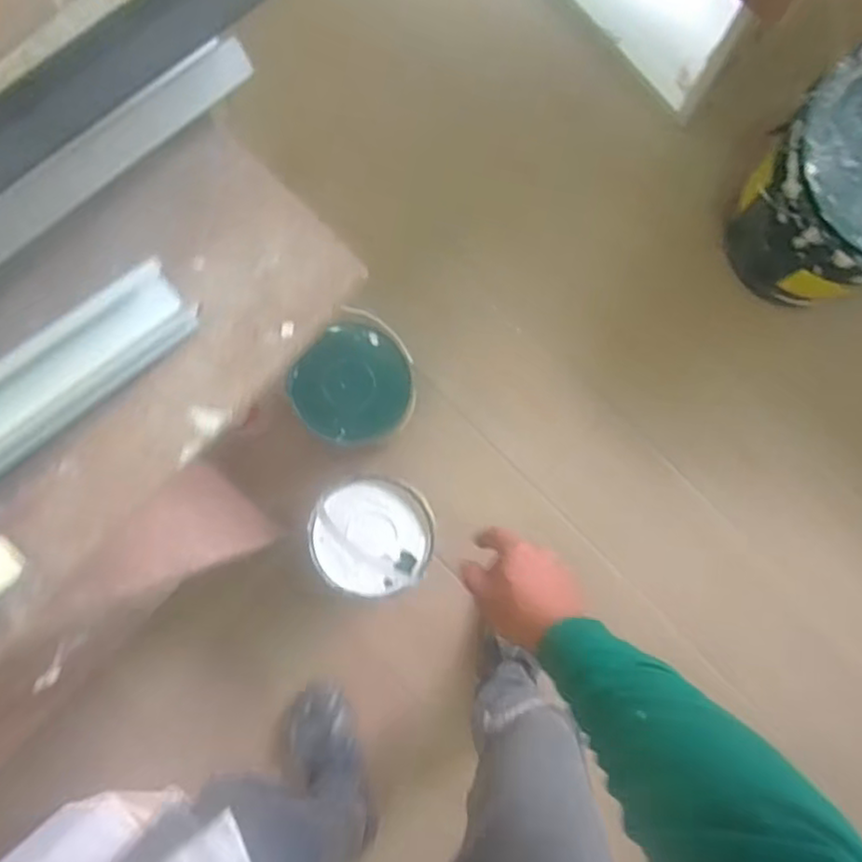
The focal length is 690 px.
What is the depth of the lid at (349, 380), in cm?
97.6
